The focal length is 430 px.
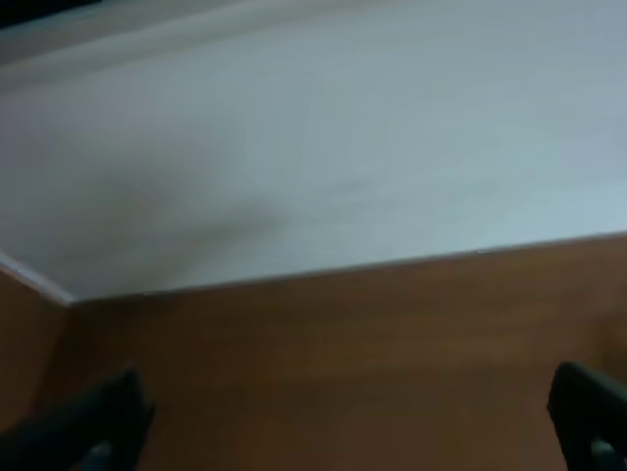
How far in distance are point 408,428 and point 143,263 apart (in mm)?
421

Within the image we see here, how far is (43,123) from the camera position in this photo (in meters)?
0.420

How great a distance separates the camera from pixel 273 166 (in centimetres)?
44.9

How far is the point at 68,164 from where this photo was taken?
18.27 inches

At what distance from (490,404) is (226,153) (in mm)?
387

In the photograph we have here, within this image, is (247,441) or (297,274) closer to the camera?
(247,441)

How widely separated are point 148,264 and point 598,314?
0.590m

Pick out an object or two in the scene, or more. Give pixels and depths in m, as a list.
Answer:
- white wall (353, 144): 0.416 m

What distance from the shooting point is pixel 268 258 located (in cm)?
59.7

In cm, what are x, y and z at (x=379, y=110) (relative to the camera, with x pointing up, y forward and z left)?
(11.3, 37.9, -6.0)

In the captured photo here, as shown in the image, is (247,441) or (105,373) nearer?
(247,441)

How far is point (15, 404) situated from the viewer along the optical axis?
64.2 centimetres

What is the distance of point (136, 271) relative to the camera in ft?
2.119

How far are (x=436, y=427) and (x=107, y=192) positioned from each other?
0.450m

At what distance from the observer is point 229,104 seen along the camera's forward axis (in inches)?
15.22

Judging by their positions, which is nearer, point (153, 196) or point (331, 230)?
point (153, 196)

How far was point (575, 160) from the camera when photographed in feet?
1.351

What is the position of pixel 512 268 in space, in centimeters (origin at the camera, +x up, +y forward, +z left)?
(-4.3, 52.6, -25.8)
